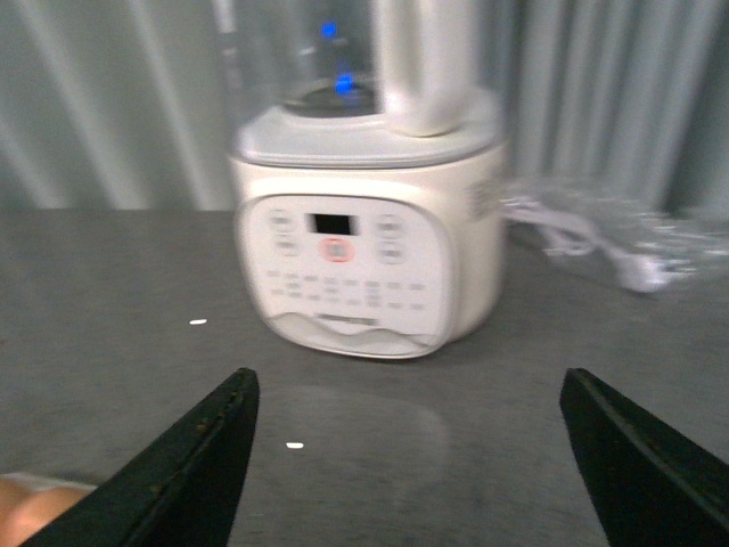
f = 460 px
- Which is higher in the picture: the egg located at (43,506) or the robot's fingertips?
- the robot's fingertips
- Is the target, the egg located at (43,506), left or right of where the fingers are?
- left
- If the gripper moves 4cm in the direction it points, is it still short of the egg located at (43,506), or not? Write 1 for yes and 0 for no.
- 1
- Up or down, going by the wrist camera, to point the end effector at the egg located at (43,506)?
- down
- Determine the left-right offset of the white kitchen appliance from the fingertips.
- 0.7cm to the left
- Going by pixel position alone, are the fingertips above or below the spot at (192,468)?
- above
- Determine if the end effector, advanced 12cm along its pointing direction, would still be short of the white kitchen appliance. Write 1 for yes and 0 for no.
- 1
